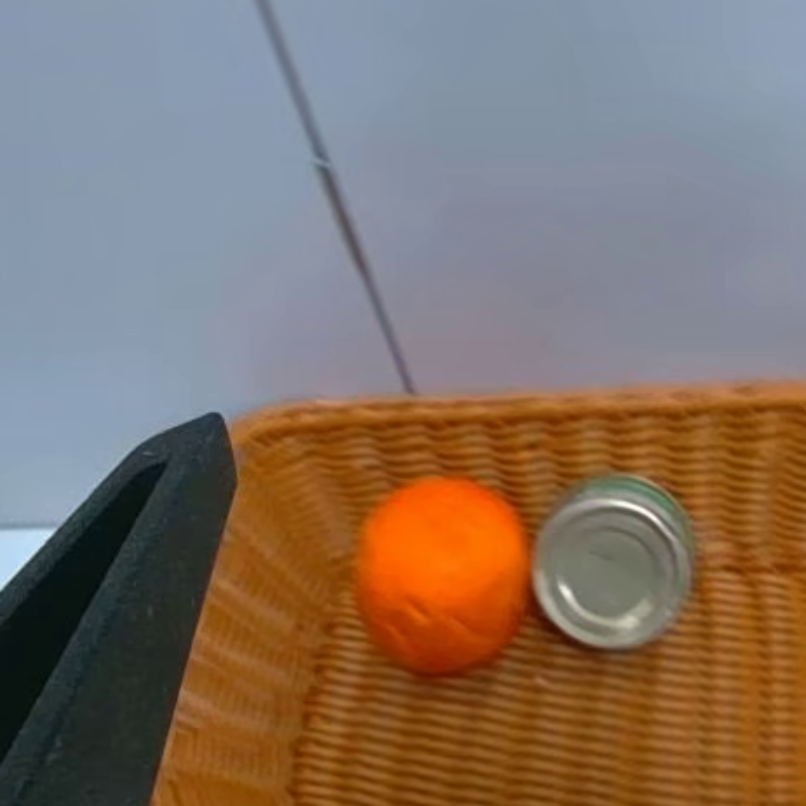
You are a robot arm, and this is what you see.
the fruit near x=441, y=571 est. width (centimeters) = 6.8
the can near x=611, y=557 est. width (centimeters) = 6.3
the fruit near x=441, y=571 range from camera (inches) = 17.2
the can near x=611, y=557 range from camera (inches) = 17.8
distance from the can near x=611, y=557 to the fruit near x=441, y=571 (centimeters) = 6.8
